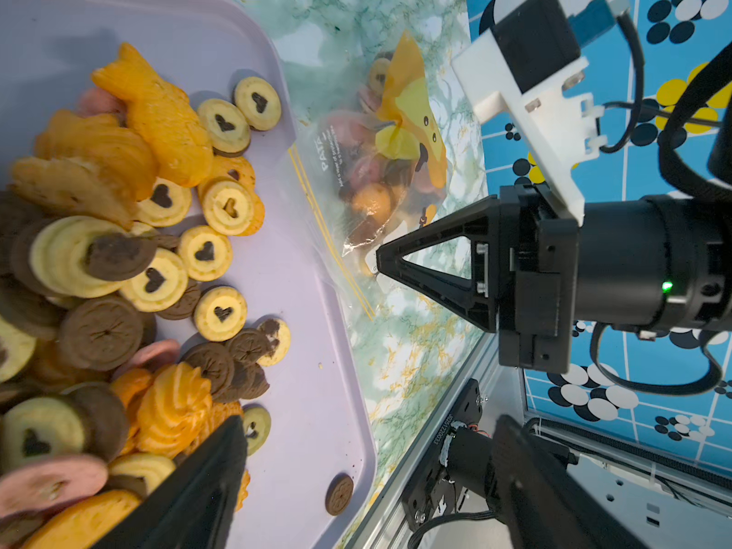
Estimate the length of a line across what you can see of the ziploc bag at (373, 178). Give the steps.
Actual span ≈ 13.0 cm
Edges: (306, 199), (446, 156)
Span in the image = √((446 − 306)² + (199 − 156)²) = 146 px
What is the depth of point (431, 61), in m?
0.371
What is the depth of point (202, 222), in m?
0.184
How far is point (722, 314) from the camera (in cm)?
12.3
